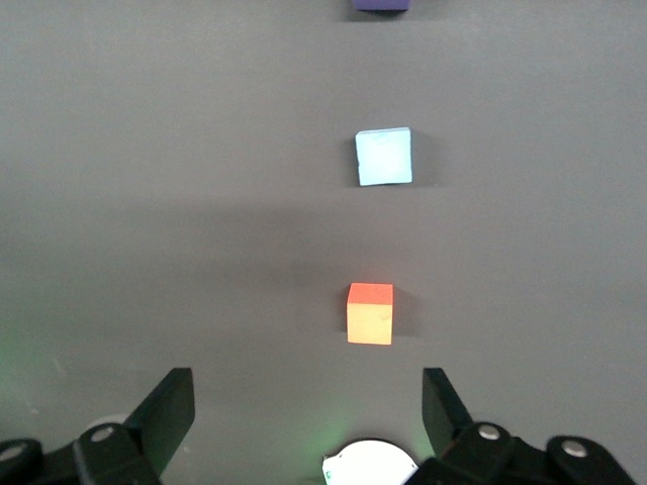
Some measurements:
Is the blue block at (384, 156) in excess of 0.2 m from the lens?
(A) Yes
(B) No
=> A
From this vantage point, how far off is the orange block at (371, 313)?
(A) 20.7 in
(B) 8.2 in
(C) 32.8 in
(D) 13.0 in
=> A
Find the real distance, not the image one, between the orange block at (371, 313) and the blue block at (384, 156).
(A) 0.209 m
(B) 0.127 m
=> A
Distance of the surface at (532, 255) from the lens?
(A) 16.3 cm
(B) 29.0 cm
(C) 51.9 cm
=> C
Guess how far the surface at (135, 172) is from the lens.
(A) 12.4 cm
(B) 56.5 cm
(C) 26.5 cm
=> B
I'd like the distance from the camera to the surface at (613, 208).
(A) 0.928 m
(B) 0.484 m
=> B
